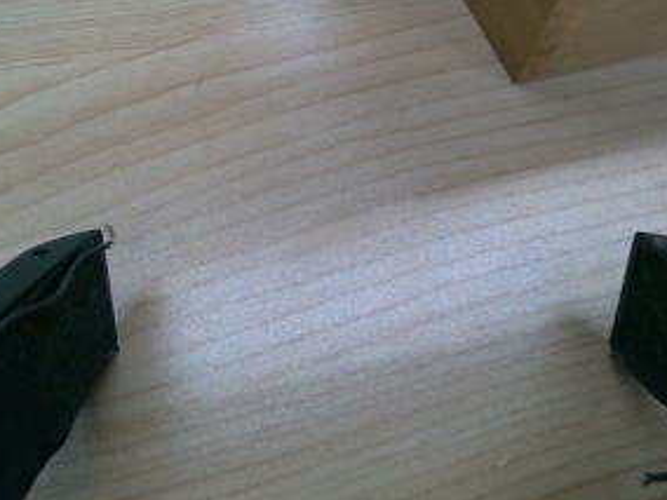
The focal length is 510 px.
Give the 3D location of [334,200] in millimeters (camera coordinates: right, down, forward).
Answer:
(0, -11, 110)

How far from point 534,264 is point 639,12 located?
6.1 cm

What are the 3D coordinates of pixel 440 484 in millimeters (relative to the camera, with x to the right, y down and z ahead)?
(18, 40, 88)

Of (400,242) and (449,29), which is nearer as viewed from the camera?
(400,242)

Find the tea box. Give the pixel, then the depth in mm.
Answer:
[623,5], 109 mm

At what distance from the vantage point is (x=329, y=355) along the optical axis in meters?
0.096

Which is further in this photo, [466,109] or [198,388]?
[466,109]

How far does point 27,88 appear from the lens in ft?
0.390

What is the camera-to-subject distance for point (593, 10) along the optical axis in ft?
0.353

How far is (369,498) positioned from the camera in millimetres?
87

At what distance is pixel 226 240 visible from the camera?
0.105m

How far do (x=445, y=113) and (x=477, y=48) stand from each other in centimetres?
2.3

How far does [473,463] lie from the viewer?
90mm

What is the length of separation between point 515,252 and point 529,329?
1.6 cm

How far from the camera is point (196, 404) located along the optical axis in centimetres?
9.2

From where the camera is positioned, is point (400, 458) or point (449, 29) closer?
point (400, 458)

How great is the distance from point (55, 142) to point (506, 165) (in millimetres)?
102

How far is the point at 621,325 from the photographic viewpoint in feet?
0.298
